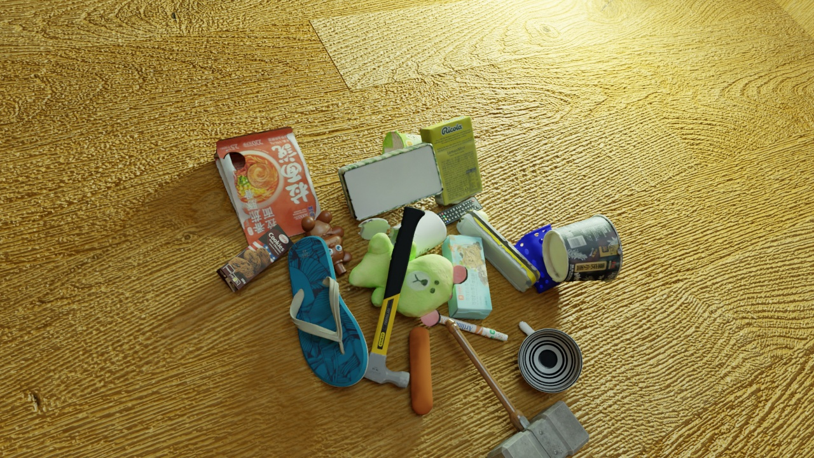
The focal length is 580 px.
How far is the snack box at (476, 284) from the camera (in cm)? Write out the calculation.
Endpoints: (461, 235), (471, 319)
Real span ≈ 17.4 cm
Apparent span = √((471 - 461)² + (319 - 235)²) = 85 px
Distance from the camera = focal length × real span / apparent span = 580 × 17.4 / 85 = 118.7 cm
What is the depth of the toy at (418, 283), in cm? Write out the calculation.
Endpoints: (359, 262), (451, 297)
Real span ≈ 19.0 cm
Apparent span = √((451 - 359)² + (297 - 262)²) = 98 px
Distance from the camera = focal length × real span / apparent span = 580 × 19.0 / 98 = 112.4 cm
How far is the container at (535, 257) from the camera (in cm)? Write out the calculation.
Endpoints: (530, 231), (556, 285)
Real span ≈ 12.9 cm
Apparent span = √((556 - 530)² + (285 - 231)²) = 60 px
Distance from the camera = focal length × real span / apparent span = 580 × 12.9 / 60 = 124.7 cm
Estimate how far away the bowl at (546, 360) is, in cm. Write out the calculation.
Endpoints: (517, 361), (582, 362)
Real span ≈ 12.7 cm
Apparent span = √((582 - 517)² + (362 - 361)²) = 65 px
Distance from the camera = focal length × real span / apparent span = 580 × 12.7 / 65 = 113.3 cm
